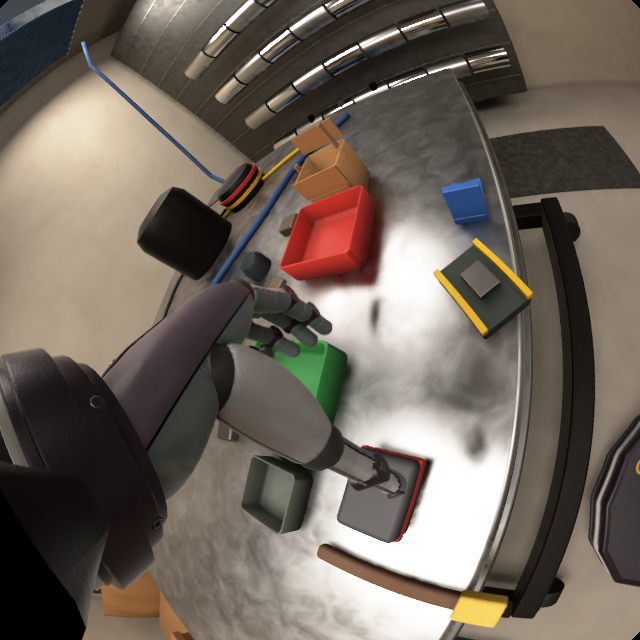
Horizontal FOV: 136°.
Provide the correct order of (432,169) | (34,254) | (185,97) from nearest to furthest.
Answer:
1. (432,169)
2. (34,254)
3. (185,97)

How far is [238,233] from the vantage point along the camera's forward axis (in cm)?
81.0

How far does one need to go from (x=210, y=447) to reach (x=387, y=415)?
1.240 feet

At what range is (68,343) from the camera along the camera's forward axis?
121.0 cm

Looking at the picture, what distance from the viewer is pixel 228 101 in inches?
61.11

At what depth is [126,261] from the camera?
5.084ft

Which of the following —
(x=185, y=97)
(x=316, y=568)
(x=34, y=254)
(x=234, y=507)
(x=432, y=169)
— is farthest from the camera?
(x=185, y=97)

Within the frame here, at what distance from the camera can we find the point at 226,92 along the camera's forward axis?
144.3 cm

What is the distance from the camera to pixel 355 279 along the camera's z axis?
0.408m

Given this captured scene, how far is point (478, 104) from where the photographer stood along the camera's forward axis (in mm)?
1498

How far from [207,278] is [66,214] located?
1523 millimetres

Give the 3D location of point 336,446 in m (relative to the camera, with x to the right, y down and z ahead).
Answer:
(0.007, 0.051, 0.100)

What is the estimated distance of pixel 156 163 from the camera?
165.9 centimetres

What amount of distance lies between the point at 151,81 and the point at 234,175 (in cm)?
210.0

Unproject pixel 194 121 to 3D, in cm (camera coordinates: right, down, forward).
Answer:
(-118.9, -188.0, 187.1)

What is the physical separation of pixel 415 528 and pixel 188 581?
56.3 cm

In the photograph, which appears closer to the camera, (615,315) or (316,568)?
(316,568)

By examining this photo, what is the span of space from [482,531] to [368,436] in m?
0.173

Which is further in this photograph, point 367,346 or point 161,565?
point 161,565

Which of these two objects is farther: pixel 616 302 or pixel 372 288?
pixel 616 302

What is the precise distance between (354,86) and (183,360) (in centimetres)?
222.7

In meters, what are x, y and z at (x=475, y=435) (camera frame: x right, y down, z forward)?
(0.154, 0.115, 0.220)

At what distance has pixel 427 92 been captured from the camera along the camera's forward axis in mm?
514
